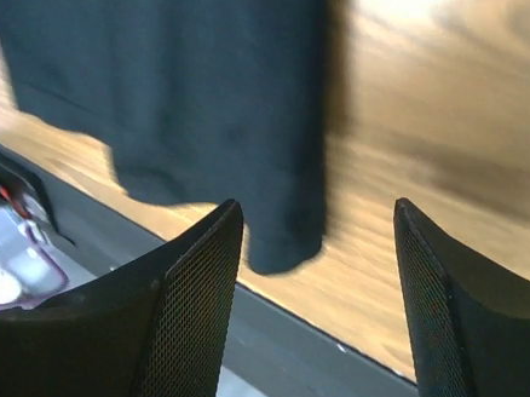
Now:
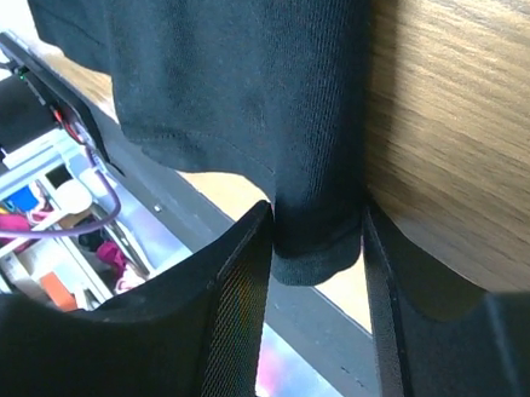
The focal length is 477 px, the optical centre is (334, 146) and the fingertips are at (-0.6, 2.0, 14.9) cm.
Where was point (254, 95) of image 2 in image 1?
[234, 127]
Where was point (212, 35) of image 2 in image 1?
[199, 86]
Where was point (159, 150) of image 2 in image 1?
[142, 190]
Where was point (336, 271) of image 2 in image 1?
[302, 260]
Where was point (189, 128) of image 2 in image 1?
[172, 166]
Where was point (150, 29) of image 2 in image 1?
[146, 84]
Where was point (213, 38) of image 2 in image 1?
[200, 88]
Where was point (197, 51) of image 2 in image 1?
[185, 99]
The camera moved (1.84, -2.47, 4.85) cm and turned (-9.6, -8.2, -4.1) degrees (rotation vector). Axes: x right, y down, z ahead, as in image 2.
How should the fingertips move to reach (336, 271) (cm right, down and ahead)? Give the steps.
Match in image 1: (302, 260)
Lens distortion: small
Corrected for the turn = (302, 260) rotated by (9.6, 8.2, 4.1) degrees = (365, 178)
Parallax in y = 178 - 271 = -93 px
Pixels from centre = 178 - 146 = 32 px
Depth = (focal length · move down - pixels from centre · move ahead) / parallax = (477 · (-2.47) - 32 · 4.85) / (-93) = (-1178.19 - 155.2) / (-93) = -1333.39 / (-93) = 14.3 cm
Right of the camera = (x - centre x) · depth / focal length = (336 - 334) · 14.3 / 477 = 0.1 cm
Down from the camera = (y - centre y) · depth / focal length = (271 - 146) · 14.3 / 477 = 3.7 cm
From the fingertips = (right, down, depth) - fingertips = (0.1, 3.7, 14.3) - (-0.6, 2.0, 14.9) = (0.7, 1.7, -0.6) cm
Would the fingertips close on that exact spot? yes
